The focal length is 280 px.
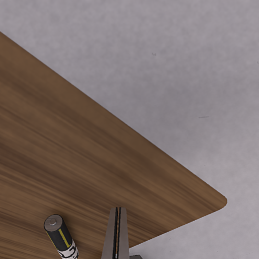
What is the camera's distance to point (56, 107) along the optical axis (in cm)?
10.0

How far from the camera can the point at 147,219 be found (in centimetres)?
15.8

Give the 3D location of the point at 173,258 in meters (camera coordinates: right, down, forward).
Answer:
(0.032, 0.095, 0.201)

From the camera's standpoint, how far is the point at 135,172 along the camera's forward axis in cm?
12.7

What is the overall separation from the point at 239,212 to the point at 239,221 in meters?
0.011

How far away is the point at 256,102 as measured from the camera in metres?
0.099

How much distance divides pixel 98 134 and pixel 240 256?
158mm

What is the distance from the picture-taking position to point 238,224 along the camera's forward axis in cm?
16.5

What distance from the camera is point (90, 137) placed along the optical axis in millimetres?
111

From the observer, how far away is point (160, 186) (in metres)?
0.136

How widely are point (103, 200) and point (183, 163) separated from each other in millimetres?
48

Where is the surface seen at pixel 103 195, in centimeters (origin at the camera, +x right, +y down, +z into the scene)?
(-1.3, 3.4, 14.0)

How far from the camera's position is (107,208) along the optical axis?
0.149m

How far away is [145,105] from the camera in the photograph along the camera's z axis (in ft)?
0.328

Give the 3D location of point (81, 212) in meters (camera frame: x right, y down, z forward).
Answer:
(-0.026, 0.045, 0.152)

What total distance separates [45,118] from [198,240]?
0.438 feet

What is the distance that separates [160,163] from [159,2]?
0.069 metres

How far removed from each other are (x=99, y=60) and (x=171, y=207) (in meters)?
0.095
